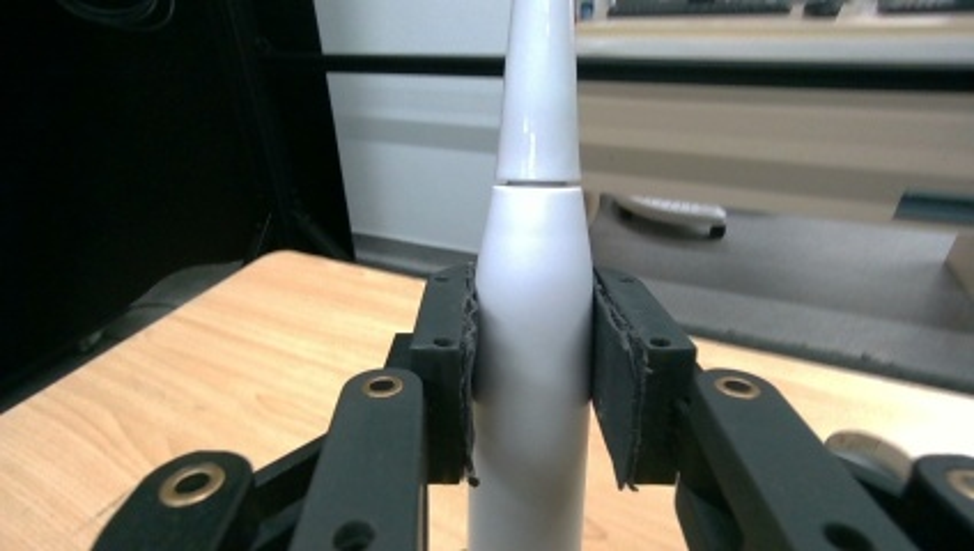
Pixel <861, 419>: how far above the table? 0.0 inches.
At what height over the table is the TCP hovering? 7.5 inches.
